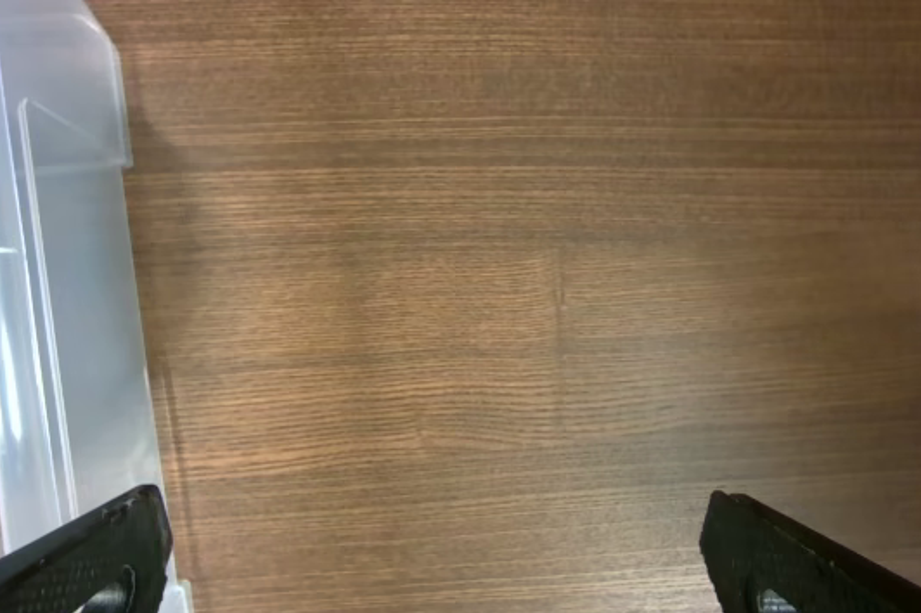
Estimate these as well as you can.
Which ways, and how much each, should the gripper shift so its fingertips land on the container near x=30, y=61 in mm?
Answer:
126 mm left, 70 mm up, 109 mm forward
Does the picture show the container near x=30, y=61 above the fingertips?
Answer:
yes
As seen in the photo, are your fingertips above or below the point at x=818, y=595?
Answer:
above
